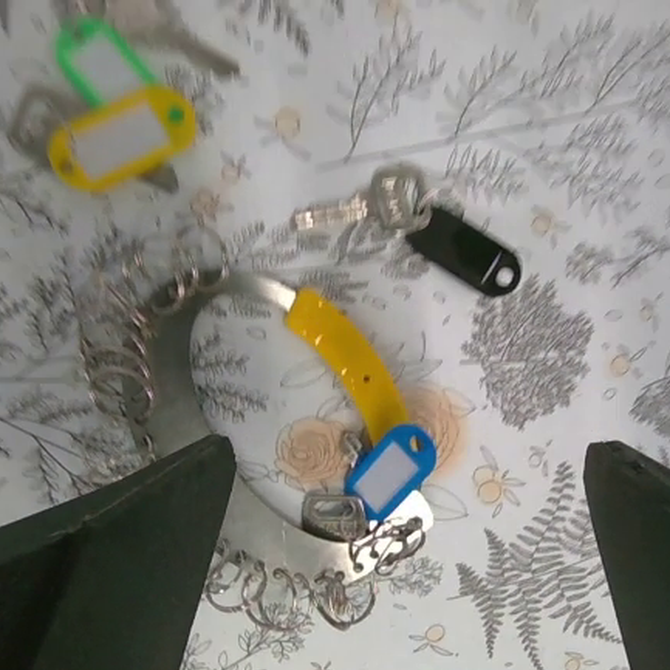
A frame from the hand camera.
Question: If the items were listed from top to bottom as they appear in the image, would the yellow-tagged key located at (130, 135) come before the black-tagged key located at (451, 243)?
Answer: yes

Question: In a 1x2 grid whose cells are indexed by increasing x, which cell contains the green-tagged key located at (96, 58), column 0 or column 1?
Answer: column 0

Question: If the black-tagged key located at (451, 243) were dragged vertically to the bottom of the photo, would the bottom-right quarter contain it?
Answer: yes

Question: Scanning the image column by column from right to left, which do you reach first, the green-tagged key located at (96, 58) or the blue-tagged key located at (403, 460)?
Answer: the blue-tagged key

